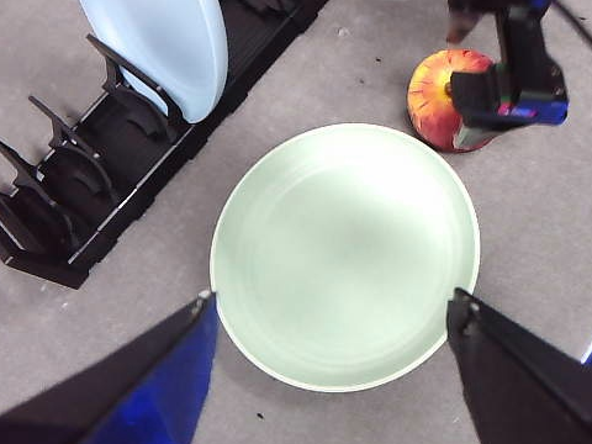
Estimate the camera's range to the point at <402, 311>.

About 39.9 cm from the camera.

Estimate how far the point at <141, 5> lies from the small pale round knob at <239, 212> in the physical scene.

There isn't a small pale round knob in this view.

What's the camera's distance to the point at <286, 146>?

Its depth is about 45.9 cm.

Point to an apple.

<429, 104>

Tell me the distance between the camera and the rack at <116, 135>.

53.5 cm.

So is the plate at <345, 254> further from the camera than 20 cm, would you say?

yes

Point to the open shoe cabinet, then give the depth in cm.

I can't tell, because I don't see any open shoe cabinet.

